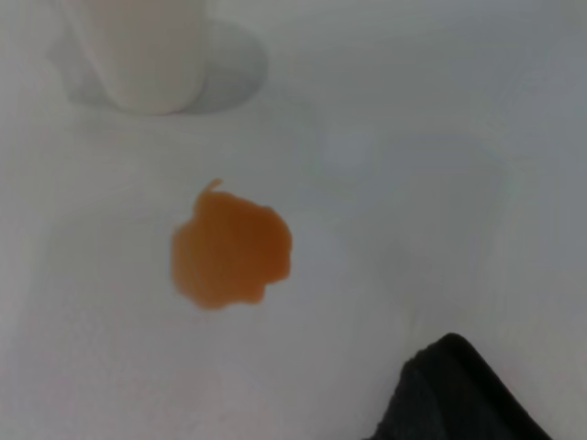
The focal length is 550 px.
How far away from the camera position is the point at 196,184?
10.67 inches

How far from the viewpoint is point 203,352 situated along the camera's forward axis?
0.228 m

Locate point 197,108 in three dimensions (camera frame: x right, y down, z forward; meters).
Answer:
(-0.054, -0.060, 0.297)

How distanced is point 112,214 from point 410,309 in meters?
0.143

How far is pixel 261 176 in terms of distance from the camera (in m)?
0.277

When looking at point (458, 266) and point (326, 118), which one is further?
point (326, 118)

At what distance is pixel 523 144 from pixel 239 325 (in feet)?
0.590

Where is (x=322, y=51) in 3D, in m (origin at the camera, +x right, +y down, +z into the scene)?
(0.013, -0.099, 0.326)

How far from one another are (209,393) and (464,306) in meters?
0.115

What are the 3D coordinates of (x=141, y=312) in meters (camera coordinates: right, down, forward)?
(-0.067, 0.038, 0.235)

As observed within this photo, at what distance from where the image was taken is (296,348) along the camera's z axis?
23.1cm

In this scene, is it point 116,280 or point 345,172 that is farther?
point 345,172

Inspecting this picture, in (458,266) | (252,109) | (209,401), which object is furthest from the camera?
(252,109)

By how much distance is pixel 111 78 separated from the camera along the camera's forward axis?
263 millimetres

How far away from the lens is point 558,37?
0.345m

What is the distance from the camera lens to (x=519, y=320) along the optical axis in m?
0.244

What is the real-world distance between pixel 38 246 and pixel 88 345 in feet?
0.178

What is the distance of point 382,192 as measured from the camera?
0.276 m

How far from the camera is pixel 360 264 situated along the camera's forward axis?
0.834 ft

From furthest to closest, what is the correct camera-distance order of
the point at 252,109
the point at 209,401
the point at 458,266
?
the point at 252,109, the point at 458,266, the point at 209,401

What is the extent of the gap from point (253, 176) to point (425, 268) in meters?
0.094

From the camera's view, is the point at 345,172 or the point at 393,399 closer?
the point at 393,399

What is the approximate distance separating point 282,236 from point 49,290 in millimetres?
102
